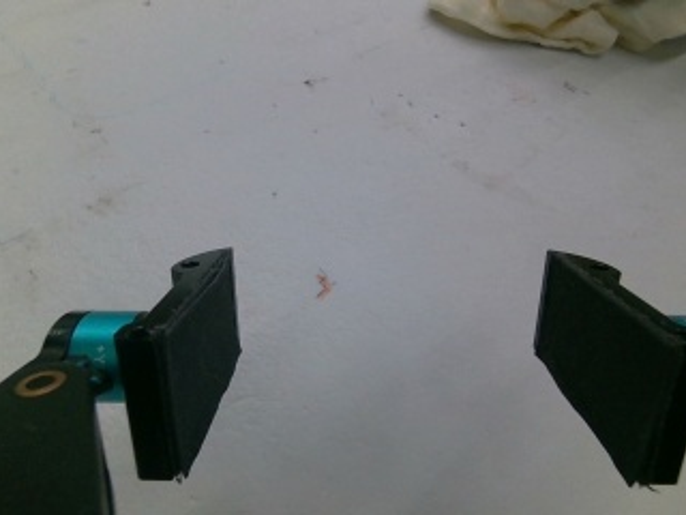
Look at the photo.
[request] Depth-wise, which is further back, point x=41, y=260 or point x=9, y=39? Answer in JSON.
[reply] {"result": "point x=9, y=39"}
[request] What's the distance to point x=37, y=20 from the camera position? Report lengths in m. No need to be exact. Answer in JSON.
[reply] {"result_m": 0.31}
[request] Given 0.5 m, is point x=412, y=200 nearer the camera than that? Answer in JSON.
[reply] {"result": true}
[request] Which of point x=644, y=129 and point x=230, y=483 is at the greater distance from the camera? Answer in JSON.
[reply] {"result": "point x=644, y=129"}
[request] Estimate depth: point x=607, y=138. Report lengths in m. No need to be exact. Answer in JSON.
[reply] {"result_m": 0.23}
